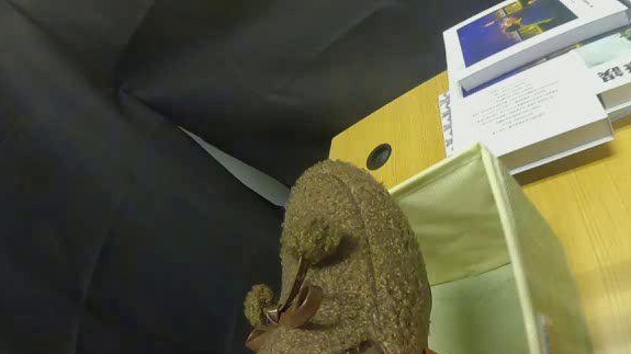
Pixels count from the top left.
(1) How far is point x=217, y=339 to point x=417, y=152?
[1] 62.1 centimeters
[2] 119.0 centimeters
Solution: 1
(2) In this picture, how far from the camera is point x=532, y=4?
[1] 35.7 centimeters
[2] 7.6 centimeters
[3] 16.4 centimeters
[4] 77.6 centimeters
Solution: 1
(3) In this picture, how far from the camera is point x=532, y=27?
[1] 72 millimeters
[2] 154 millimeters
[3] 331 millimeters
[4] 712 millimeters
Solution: 3
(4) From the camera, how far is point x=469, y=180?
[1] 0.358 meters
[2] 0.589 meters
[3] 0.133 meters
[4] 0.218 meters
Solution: 4
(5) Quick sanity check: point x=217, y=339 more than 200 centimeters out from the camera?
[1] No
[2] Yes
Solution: 1
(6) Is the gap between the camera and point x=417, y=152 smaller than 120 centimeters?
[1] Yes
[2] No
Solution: 1
